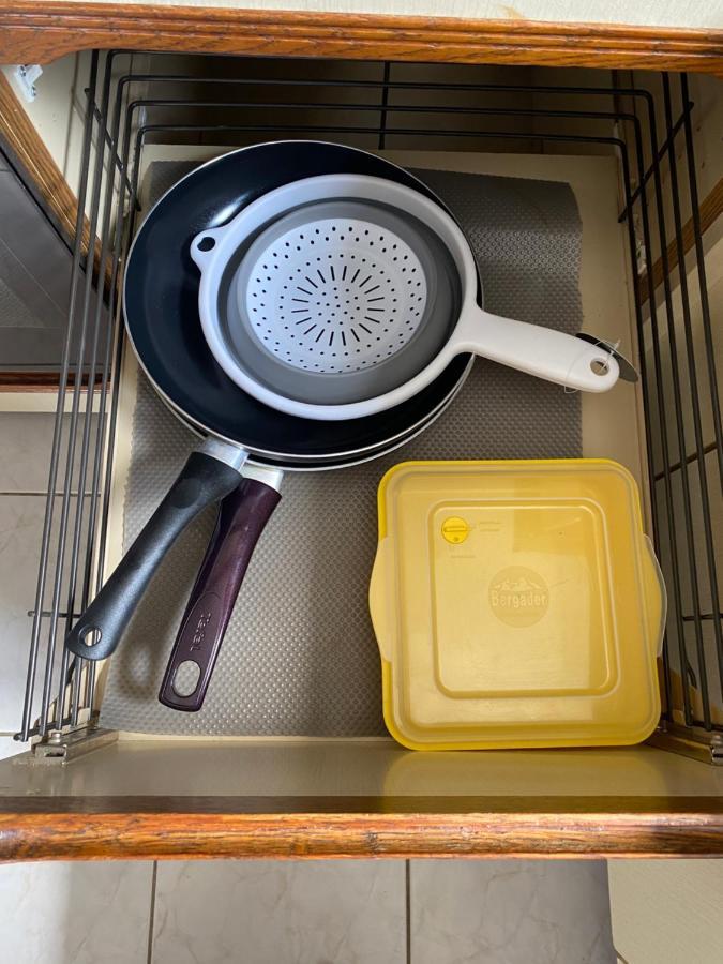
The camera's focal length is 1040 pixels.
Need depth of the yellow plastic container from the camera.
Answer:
The camera is 79.3 centimetres from the yellow plastic container.
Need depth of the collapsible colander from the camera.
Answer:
The camera is 81.4 centimetres from the collapsible colander.
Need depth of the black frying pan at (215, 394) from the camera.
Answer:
The camera is 78.9 centimetres from the black frying pan at (215, 394).
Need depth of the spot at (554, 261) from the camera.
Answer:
The camera is 88.1 centimetres from the spot at (554, 261).
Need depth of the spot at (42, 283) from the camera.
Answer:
The camera is 88.0 centimetres from the spot at (42, 283).
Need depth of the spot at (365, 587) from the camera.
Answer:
The camera is 82.3 centimetres from the spot at (365, 587).
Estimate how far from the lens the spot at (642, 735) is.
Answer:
It's roughly 77.0 centimetres from the lens.
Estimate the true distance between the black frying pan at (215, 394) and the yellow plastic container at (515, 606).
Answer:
They're about 28.1 centimetres apart.
